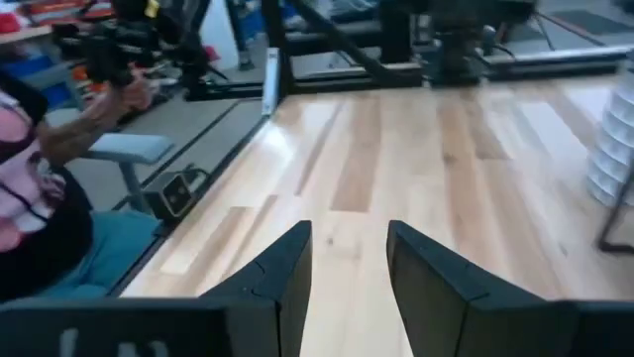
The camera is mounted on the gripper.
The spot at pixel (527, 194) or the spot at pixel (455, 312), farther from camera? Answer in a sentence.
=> Comparing the spot at pixel (455, 312) and the spot at pixel (527, 194), the more distant object is the spot at pixel (527, 194).
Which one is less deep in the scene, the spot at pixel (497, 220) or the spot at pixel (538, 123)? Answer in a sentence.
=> Of the spot at pixel (497, 220) and the spot at pixel (538, 123), the one in front from the camera's view is the spot at pixel (497, 220).
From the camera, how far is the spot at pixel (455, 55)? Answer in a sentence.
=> The scene depth at the spot at pixel (455, 55) is 0.630 meters.
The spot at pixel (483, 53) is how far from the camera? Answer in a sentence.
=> Looking through the camera, the spot at pixel (483, 53) is about 0.650 meters away.
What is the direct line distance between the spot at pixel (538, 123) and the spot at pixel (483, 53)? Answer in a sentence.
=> From the spot at pixel (538, 123) to the spot at pixel (483, 53) it is 0.245 meters.
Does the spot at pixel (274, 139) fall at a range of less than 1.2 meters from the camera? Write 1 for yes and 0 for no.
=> 1
